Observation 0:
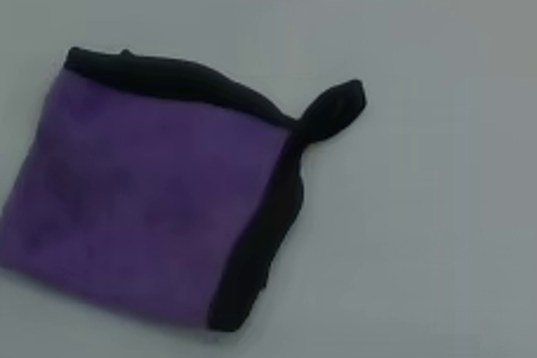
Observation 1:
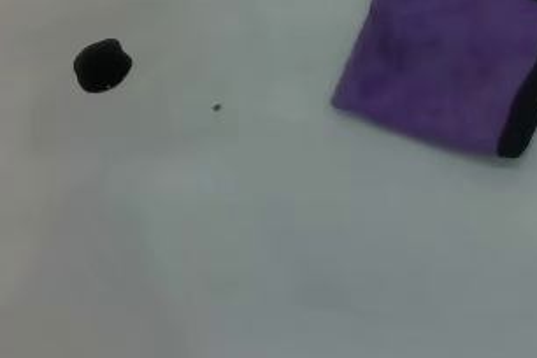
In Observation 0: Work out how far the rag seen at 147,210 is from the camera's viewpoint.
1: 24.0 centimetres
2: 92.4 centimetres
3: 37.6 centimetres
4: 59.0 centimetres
4
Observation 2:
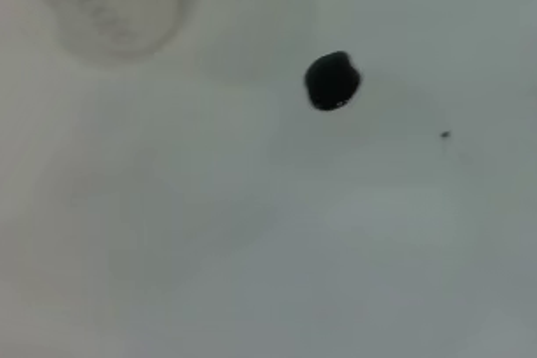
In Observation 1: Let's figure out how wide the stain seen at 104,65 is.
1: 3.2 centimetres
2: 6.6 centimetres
1
